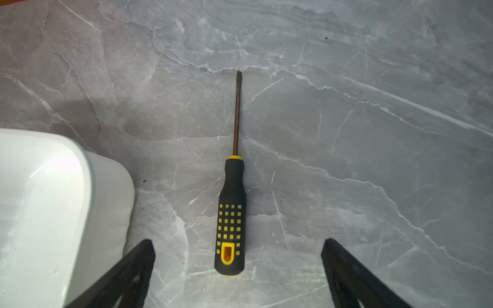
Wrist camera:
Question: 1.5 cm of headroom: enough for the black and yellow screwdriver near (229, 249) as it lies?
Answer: Nope.

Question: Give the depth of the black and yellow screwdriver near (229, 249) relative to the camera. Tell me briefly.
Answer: The depth of the black and yellow screwdriver near (229, 249) is 14.3 cm.

